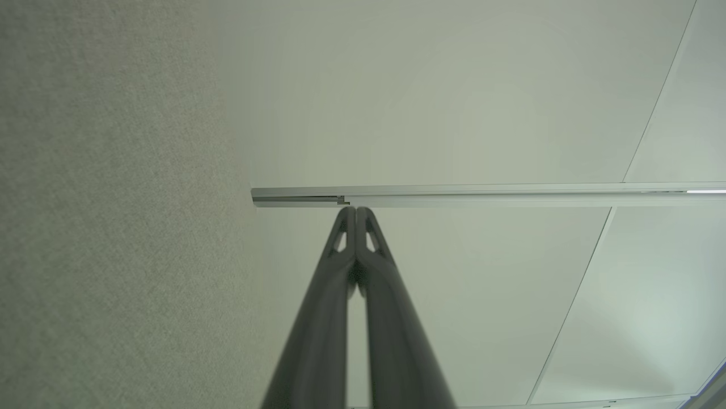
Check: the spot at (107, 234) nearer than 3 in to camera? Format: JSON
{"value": false}
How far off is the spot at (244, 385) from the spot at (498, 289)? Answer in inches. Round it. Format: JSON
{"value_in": 32}
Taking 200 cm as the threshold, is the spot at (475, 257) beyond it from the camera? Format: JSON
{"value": false}
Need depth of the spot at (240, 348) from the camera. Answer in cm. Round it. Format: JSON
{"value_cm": 35}
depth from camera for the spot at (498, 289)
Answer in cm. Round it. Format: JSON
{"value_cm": 91}
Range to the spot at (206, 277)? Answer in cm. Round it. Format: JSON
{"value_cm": 28}
